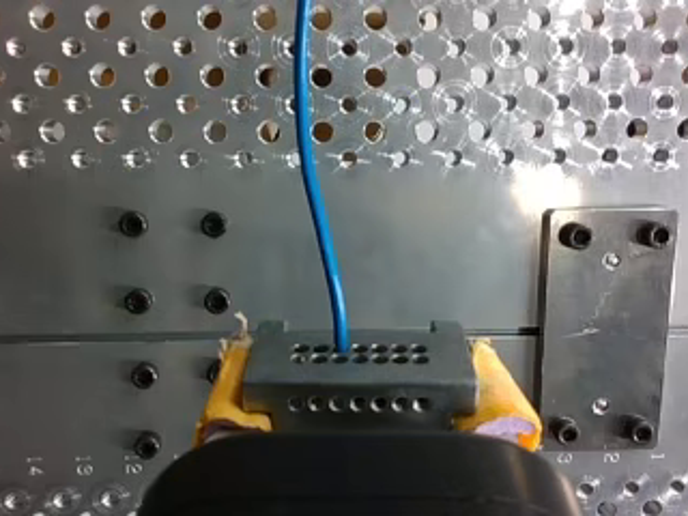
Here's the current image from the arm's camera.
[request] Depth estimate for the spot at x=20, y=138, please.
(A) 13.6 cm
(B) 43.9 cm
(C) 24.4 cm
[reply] C
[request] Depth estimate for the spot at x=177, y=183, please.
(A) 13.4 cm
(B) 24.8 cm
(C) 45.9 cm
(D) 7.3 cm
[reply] B
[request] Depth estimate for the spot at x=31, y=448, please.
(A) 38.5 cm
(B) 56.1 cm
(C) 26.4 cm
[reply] C
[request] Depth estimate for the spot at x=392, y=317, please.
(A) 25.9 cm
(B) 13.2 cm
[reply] A
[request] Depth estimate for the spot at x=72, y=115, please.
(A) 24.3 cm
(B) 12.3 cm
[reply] A
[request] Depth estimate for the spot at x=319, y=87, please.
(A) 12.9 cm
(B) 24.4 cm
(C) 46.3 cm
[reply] B
